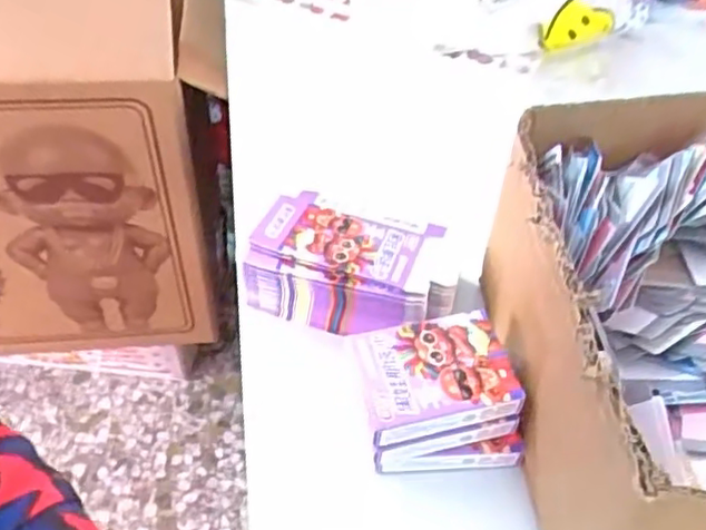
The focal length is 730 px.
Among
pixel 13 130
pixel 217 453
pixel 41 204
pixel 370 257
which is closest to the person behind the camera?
pixel 370 257

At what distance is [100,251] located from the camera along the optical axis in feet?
3.038

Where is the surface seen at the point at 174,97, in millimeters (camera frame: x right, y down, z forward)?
(-187, -175, 764)

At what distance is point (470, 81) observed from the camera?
76.2 cm

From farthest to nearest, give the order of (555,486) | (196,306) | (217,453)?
1. (217,453)
2. (196,306)
3. (555,486)

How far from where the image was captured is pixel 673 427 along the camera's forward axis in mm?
400

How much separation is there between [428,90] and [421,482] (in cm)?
46.3

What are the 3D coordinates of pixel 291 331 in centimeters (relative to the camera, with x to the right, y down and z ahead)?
(-4.5, 4.8, 53.4)

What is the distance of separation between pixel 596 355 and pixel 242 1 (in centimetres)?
61.6

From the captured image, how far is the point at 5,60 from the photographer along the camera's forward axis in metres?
0.791

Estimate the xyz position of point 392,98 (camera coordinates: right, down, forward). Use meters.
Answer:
(0.044, -0.186, 0.819)

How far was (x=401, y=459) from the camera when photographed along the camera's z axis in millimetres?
446

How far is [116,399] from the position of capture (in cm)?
120.1

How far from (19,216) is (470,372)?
0.662m

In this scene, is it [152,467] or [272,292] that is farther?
[152,467]

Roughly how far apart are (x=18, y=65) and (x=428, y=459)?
0.633 metres

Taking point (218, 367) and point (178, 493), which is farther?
point (218, 367)

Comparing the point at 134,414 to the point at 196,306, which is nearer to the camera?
the point at 196,306

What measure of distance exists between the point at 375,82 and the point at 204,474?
0.665m

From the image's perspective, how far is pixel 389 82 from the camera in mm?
804

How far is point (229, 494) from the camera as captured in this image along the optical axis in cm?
110.5

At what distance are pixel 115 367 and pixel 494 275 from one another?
87.0 centimetres

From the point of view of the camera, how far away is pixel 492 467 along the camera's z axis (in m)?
0.454
